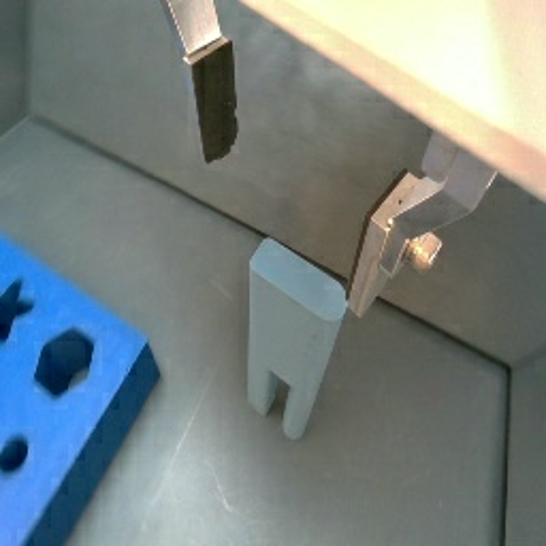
> I want the one farther from the camera, the spot at pixel (271, 129) or the spot at pixel (427, 37).
spot at pixel (271, 129)
> Range to the spot at pixel (201, 459) (mm)? Number only.
271
> The spot at pixel (288, 515) or the spot at pixel (43, 67), farther from camera?
spot at pixel (43, 67)
> Measure the spot at pixel (43, 67) to the spot at pixel (39, 105), straight line. Give it in mm. Number only.
39
> Which one is deeper in the image, the spot at pixel (18, 280) or the spot at pixel (39, 105)?
spot at pixel (39, 105)
